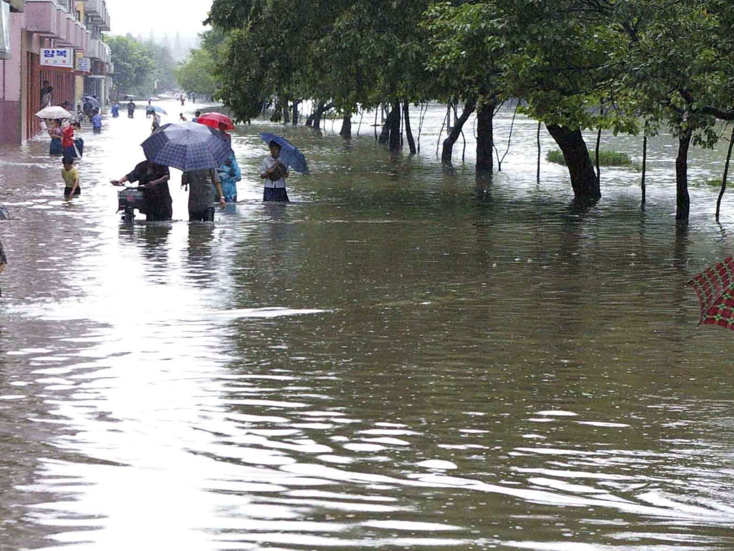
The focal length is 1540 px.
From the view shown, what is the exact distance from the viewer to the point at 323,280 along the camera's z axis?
54.6 feet

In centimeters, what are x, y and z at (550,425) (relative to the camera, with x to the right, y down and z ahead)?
(110, 90, 926)

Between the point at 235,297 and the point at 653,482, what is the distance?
774 cm

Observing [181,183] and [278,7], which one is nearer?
[181,183]

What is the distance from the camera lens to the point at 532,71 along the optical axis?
23906mm

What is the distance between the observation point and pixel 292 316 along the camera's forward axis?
13840 mm

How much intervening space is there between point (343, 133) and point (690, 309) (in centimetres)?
5509

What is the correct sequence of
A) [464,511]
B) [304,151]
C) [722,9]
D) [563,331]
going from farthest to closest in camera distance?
[304,151] → [722,9] → [563,331] → [464,511]

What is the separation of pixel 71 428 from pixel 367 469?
188 cm

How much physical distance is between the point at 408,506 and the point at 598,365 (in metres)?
4.56

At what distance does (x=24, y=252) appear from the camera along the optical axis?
61.4 feet

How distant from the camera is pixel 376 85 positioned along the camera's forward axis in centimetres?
3472

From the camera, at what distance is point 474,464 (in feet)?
26.8

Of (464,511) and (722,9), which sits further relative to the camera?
(722,9)

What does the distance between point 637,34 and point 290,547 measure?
720 inches

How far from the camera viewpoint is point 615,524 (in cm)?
694

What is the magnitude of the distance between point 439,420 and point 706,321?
2.72m

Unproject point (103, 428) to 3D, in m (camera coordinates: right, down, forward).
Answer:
(-1.51, 0.88, 8.83)

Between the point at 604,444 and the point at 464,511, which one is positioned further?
the point at 604,444

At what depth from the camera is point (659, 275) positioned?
18.0 m

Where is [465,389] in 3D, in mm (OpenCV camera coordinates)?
(663, 769, 10387)

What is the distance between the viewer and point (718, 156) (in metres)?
52.9

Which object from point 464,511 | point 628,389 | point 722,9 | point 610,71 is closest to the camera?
point 464,511
